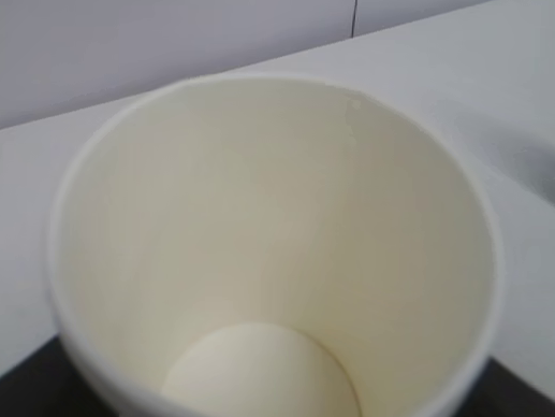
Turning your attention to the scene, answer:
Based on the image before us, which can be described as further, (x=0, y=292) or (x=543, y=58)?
(x=543, y=58)

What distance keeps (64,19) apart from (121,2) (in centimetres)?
4.3

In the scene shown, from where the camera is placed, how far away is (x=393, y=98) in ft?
1.38

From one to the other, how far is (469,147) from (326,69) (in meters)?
0.15

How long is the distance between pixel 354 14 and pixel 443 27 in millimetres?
99

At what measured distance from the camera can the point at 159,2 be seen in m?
0.39

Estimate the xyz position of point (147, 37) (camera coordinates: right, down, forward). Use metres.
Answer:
(-0.101, -0.134, 0.403)

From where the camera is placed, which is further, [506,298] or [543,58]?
[543,58]

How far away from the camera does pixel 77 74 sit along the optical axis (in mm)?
388

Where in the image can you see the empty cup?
[267, 271]

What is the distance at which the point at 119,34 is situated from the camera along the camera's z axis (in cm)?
38.9

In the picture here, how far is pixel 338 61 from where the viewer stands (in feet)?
1.54

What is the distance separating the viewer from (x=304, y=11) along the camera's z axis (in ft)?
1.57

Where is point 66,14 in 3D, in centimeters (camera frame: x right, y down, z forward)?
(-14.7, -13.5, 35.8)

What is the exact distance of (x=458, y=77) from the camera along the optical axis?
45.5 cm

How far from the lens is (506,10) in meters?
0.59

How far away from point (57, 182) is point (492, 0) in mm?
535

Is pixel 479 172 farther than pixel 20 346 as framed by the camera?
Yes
